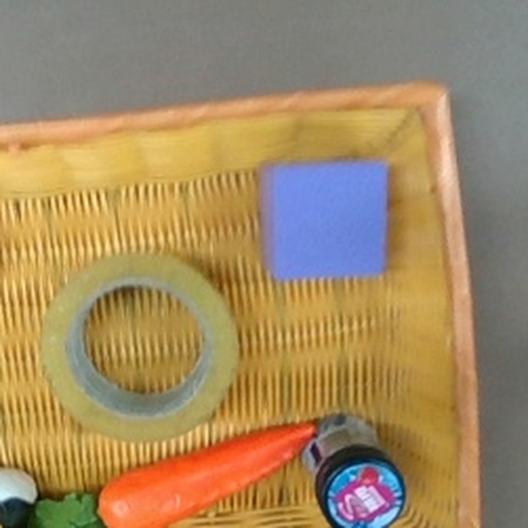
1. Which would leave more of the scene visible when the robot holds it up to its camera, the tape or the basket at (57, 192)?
the tape
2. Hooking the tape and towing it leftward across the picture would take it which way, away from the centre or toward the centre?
away from the centre
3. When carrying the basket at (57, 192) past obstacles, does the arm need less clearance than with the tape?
no
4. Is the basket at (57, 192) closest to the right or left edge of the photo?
left
